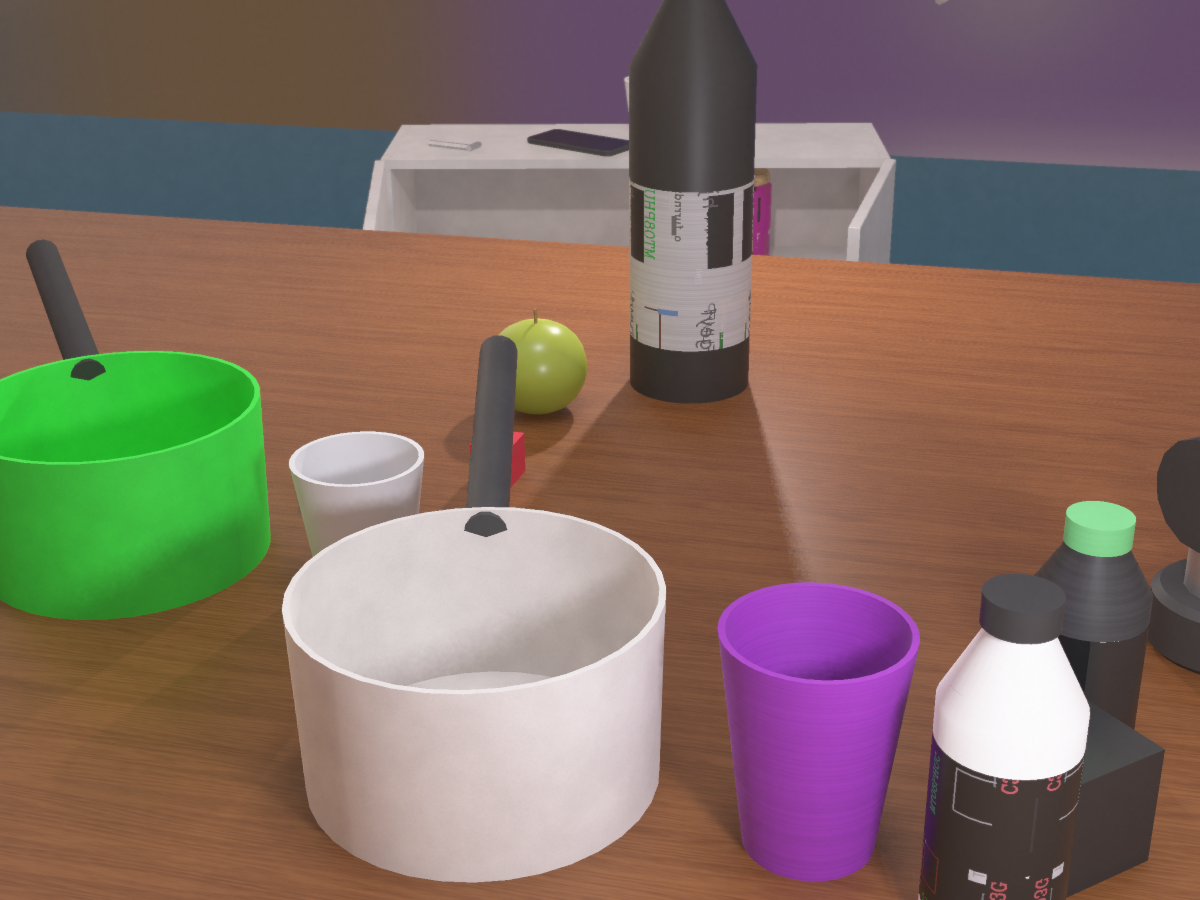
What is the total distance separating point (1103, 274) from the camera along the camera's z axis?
4.140 metres

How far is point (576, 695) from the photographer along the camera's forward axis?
2.190 feet

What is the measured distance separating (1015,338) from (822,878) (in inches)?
27.51

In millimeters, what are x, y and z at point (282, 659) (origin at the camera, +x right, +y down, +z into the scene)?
(-167, 110, 859)

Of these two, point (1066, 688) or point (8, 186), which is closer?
point (1066, 688)

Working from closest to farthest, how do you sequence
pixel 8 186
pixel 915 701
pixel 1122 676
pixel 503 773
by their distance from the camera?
pixel 503 773 < pixel 1122 676 < pixel 915 701 < pixel 8 186

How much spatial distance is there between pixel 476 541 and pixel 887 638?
0.718ft

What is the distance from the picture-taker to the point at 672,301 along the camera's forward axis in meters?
1.146

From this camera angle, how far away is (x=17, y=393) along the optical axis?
3.217 ft

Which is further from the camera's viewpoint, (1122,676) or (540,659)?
(540,659)

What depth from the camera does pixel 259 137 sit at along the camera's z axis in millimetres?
5619

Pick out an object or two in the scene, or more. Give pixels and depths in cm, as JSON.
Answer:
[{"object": "bottle", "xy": [1006, 754], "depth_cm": 59.6}]

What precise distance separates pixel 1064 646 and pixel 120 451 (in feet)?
1.963

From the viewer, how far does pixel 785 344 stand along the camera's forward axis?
1284 millimetres

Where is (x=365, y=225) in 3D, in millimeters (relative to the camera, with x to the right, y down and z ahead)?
(-277, -265, 1929)

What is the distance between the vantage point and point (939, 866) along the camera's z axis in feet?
2.080

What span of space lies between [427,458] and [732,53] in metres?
0.338

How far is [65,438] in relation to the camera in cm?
101.3
